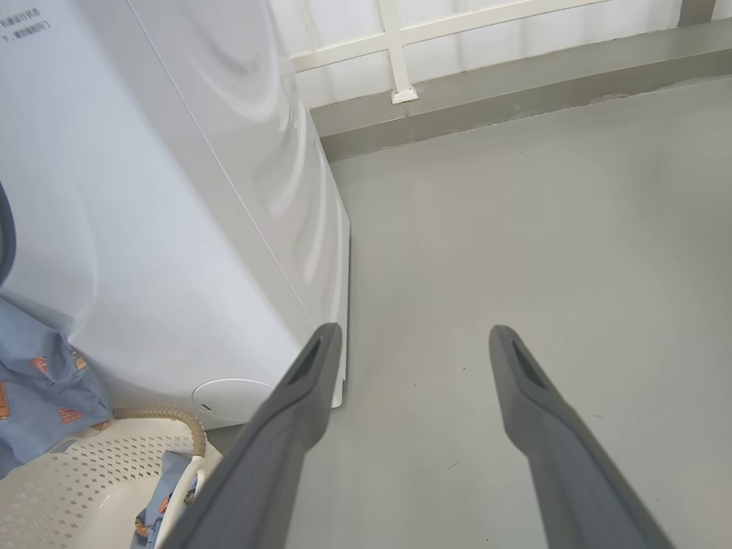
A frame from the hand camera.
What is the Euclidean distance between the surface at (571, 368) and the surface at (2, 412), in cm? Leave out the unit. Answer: 57.3
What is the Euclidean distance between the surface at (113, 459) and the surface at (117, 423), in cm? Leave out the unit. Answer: 7.4
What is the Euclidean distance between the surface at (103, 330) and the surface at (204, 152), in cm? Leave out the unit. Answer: 20.1
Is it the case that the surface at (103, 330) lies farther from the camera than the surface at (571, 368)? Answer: No.
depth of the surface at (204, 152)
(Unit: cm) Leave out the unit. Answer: 28.4
